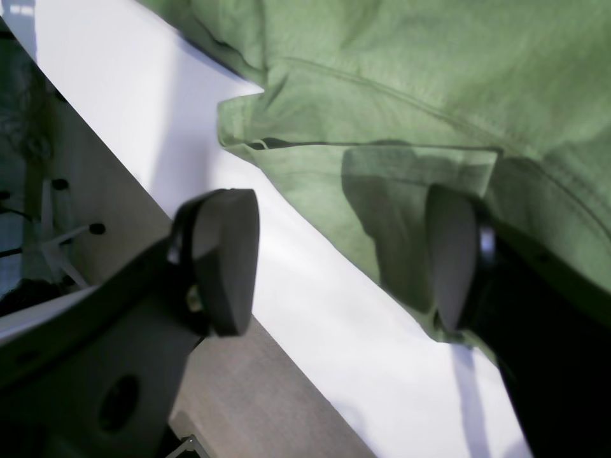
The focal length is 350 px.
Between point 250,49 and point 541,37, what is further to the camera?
point 250,49

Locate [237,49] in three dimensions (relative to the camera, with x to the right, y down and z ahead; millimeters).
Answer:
(-39, -104, 205)

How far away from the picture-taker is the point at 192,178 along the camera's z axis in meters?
0.26

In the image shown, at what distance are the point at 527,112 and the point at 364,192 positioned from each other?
0.268ft

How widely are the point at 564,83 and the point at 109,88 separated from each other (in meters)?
0.30

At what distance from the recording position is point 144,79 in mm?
261

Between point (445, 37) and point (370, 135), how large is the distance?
2.08 inches

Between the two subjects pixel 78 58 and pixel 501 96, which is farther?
pixel 78 58

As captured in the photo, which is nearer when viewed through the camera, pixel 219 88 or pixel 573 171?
pixel 573 171

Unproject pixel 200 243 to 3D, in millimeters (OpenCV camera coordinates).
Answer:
(-24, 3, 83)

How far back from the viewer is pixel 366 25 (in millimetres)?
160

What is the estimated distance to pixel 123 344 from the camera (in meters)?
0.07

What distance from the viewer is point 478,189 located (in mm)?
151

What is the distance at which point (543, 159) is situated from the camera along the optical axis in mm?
132

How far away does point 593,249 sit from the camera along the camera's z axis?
0.13 meters

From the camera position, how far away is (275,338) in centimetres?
25.6

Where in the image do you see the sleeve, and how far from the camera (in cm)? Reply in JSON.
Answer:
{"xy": [438, 76], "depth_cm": 14.9}

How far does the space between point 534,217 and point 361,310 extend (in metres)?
0.11
